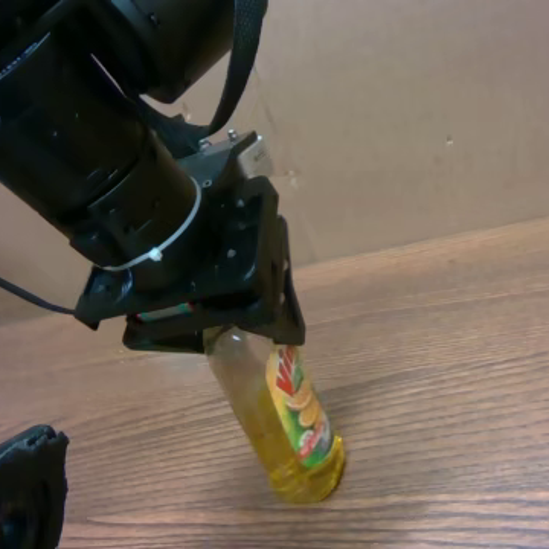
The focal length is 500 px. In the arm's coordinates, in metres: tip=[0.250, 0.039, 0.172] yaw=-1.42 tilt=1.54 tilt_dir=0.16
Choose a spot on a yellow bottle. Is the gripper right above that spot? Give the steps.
Yellow bottle: pixel (282, 412)
Where the gripper would land: below the picture
Offset right in the picture: about -0.060 m
Offset up in the picture: about 0.153 m
Picture right, in the arm's axes = (cos(yaw), sin(yaw)) = (cos(-1.42), sin(-1.42)) = (0.150, -0.989)
Picture up, in the arm's axes = (-sin(yaw), cos(yaw)) = (0.989, 0.150)
Move = offset right * picture right + offset up * picture up = -0.060 * (0.150, -0.989) + 0.153 * (0.989, 0.150) = (0.142, 0.082) m
New position = tip + move = (0.250, 0.039) + (0.142, 0.082) = (0.392, 0.121) m
Distance to move = sqrt(0.142^2 + 0.082^2) = 0.164 m
Lined up (within 0.02 m)? 0.164 >= 0.02, so no
